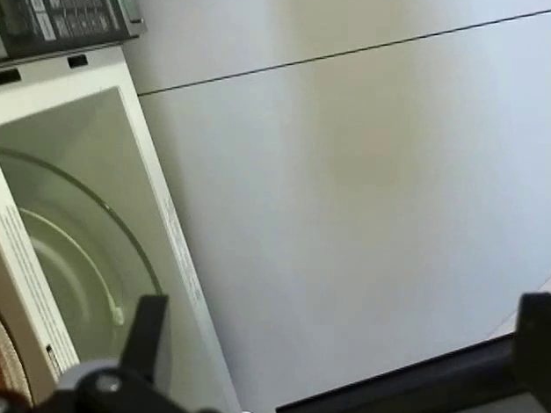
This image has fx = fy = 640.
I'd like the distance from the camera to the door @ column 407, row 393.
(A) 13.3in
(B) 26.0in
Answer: B
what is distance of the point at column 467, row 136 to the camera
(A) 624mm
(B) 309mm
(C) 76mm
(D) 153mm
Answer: A
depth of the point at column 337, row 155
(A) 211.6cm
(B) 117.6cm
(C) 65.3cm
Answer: C
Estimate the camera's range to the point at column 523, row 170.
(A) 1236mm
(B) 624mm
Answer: B
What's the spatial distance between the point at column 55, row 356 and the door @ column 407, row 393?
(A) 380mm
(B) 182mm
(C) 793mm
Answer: A
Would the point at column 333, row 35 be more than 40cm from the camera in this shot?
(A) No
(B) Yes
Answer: B
